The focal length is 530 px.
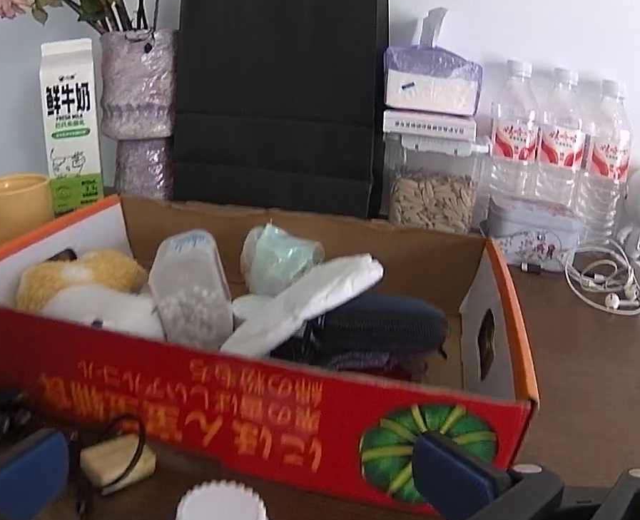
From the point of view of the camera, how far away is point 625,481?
3.08 inches

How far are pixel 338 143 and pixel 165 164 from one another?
247 mm

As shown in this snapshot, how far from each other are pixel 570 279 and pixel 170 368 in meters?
0.465

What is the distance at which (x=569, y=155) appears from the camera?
23.27 inches

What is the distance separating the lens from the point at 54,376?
9.64 inches

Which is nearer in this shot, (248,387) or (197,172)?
(248,387)

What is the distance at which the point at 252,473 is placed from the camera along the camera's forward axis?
238mm

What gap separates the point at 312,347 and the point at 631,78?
596mm

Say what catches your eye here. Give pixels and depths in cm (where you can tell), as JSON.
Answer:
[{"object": "clear bottle", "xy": [190, 286]}, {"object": "red cardboard box", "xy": [242, 409], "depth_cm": 22.3}, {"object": "white mask", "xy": [305, 301], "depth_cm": 25.6}, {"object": "plush toy", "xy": [85, 293], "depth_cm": 30.0}, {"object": "black cord", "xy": [140, 447]}]

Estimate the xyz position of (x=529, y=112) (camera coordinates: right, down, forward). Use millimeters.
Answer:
(264, -185, 609)

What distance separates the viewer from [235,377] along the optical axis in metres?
0.218

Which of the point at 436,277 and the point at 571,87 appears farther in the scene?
the point at 571,87

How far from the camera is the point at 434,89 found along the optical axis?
21.04 inches

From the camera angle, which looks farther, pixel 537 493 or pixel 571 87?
pixel 571 87

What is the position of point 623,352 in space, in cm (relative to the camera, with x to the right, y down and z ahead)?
(26.0, 7.1, 39.3)

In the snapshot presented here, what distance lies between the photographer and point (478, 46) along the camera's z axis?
623 mm

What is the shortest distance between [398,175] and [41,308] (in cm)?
41.5

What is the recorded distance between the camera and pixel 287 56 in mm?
587
